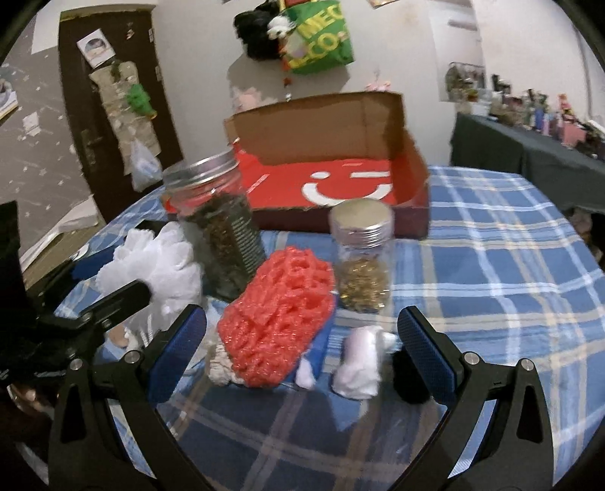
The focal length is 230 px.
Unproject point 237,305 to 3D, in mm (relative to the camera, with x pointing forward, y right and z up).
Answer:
(117, -33, -34)

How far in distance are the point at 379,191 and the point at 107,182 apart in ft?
4.675

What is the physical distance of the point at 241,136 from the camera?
18.97 inches

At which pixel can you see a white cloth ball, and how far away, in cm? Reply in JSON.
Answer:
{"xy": [359, 366], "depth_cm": 11.4}

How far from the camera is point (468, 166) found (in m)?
0.856

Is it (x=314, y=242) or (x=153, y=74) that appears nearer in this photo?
(x=314, y=242)

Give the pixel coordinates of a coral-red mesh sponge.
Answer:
[280,314]

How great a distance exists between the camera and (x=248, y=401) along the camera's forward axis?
12.5 centimetres

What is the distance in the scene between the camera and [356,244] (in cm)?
13.6

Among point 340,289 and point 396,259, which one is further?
point 396,259

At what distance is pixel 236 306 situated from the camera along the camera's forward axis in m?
0.117

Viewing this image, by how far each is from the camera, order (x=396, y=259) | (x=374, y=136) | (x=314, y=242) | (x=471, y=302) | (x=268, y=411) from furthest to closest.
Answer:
(x=374, y=136) > (x=314, y=242) > (x=396, y=259) > (x=471, y=302) > (x=268, y=411)

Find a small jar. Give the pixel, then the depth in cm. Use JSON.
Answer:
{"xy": [361, 257], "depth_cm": 14.1}

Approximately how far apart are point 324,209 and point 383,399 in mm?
175

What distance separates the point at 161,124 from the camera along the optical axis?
1.305 metres

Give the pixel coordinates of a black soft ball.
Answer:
(408,382)

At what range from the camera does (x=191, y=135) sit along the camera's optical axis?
145.9 centimetres

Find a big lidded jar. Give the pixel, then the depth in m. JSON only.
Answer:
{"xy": [219, 227], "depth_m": 0.154}

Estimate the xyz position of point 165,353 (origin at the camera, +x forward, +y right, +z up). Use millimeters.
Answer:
(67, -48, -41)

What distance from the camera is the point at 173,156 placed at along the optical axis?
1.478 metres

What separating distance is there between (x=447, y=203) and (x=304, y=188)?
21.9 cm

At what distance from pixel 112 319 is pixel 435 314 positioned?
0.703 ft
